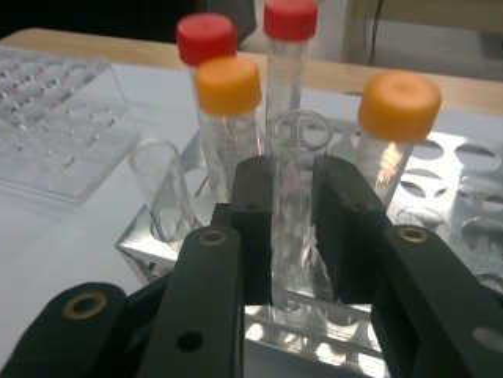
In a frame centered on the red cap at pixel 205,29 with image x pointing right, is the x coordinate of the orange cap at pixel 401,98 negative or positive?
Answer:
positive
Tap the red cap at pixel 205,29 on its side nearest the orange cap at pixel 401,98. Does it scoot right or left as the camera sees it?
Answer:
left
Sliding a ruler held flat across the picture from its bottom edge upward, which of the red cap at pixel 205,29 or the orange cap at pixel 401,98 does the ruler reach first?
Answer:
the orange cap
